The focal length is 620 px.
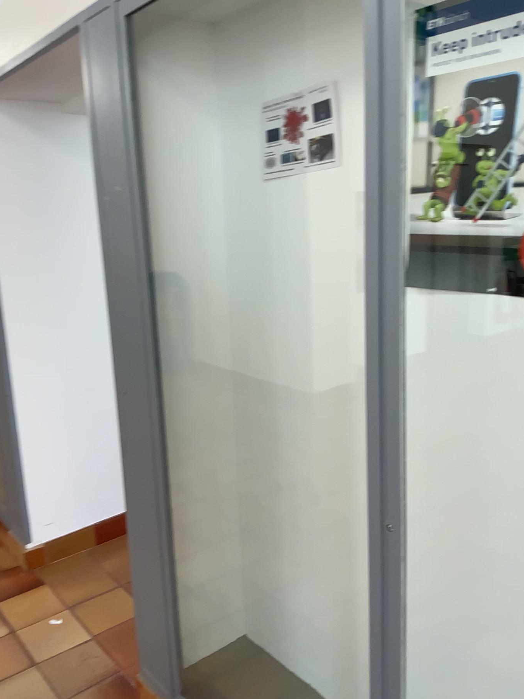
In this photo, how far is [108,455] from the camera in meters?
3.21

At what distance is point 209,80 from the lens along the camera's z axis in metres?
1.85

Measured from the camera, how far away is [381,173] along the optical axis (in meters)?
0.96

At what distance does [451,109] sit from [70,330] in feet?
7.30

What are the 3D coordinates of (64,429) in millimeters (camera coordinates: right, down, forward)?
(-976, 393, 3062)

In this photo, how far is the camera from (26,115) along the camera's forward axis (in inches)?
106

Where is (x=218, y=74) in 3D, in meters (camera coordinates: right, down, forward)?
(-0.13, -0.83, 1.84)

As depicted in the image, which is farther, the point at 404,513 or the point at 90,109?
the point at 90,109

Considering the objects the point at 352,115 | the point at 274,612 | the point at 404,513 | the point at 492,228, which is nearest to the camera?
the point at 404,513

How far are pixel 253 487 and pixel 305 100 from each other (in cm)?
121

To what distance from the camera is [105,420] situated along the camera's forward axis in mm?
3194

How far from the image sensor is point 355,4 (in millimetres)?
1381

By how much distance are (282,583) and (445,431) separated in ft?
2.93

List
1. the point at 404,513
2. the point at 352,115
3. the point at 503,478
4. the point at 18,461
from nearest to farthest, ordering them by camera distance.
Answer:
the point at 404,513
the point at 503,478
the point at 352,115
the point at 18,461

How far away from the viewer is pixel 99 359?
314cm

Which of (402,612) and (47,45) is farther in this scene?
(47,45)

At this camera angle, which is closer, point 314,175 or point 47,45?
point 314,175

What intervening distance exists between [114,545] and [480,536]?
7.29 ft

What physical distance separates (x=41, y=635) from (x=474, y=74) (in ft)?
8.20

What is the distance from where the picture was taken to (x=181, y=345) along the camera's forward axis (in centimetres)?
197

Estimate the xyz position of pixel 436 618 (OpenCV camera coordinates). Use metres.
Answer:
(0.43, 0.66, 1.54)

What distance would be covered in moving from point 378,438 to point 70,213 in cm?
232

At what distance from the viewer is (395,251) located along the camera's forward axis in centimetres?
99
